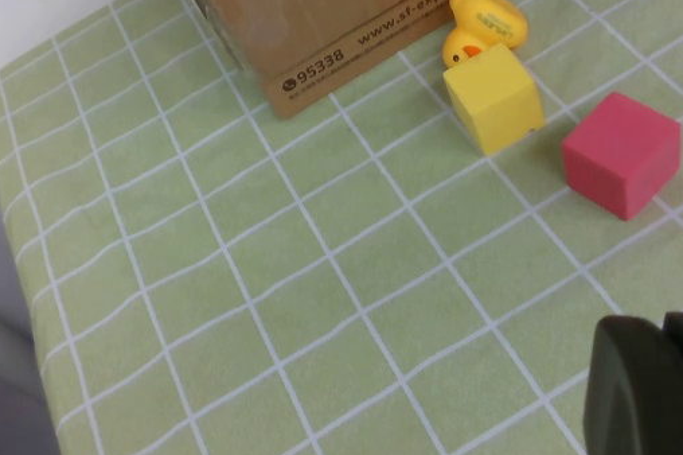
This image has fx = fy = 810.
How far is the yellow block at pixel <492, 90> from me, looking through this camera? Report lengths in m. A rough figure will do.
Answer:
Roughly 0.42 m.
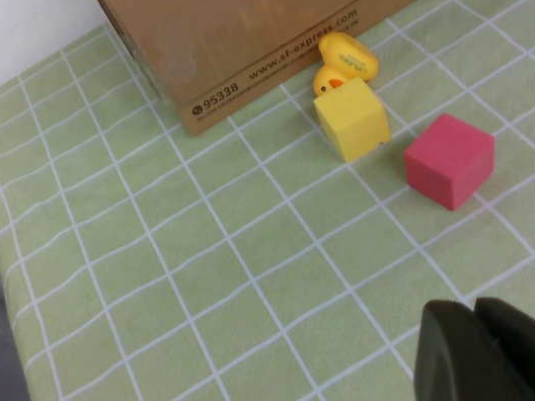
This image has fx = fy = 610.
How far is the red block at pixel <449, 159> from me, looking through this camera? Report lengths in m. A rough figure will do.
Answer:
Roughly 0.37 m.
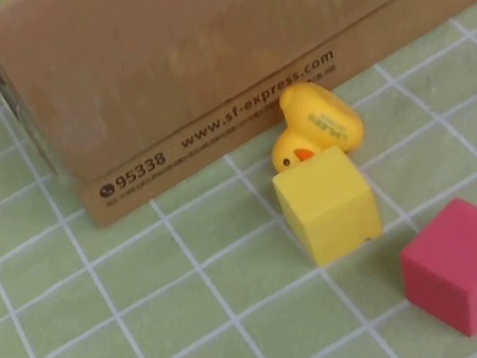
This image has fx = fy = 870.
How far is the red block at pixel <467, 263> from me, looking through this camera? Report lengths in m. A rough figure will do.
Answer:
Roughly 0.37 m.
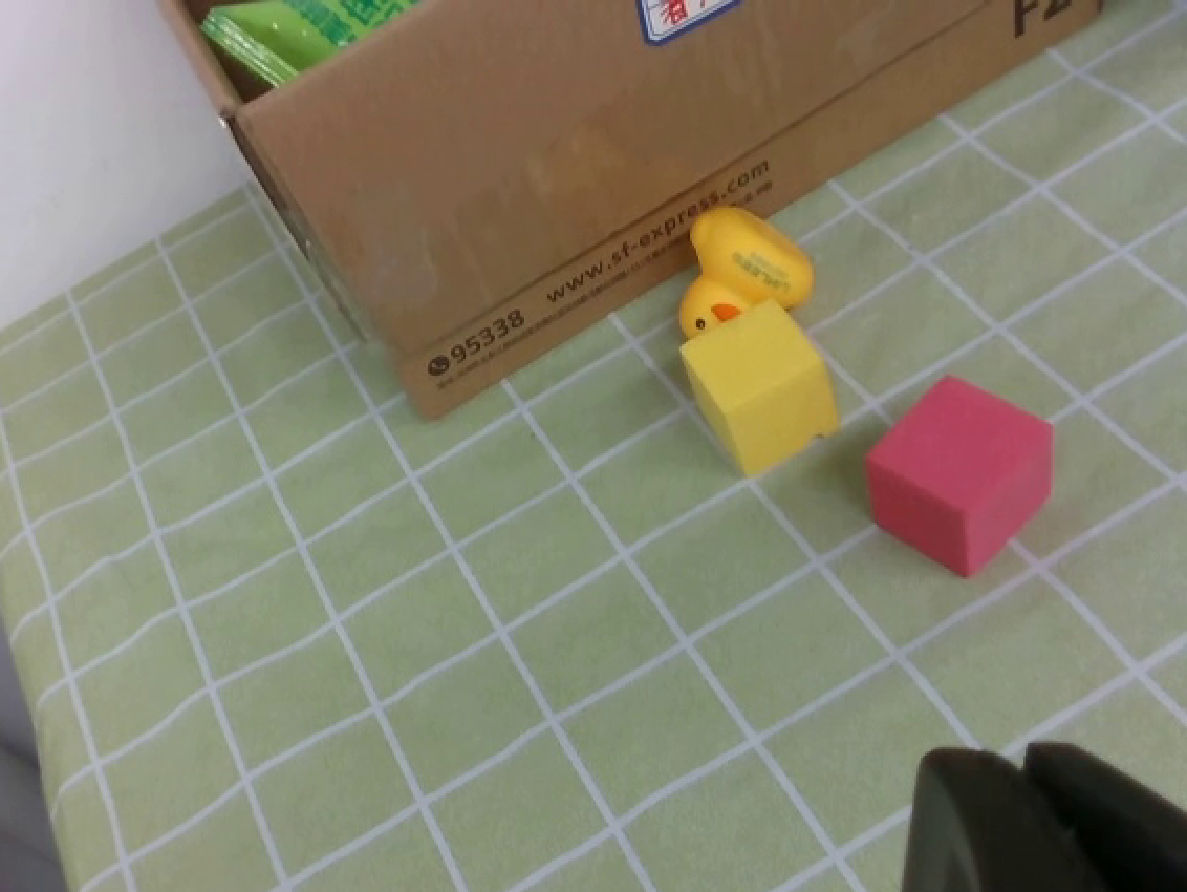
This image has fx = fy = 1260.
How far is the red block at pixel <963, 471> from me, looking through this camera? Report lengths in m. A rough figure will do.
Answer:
Roughly 0.37 m.
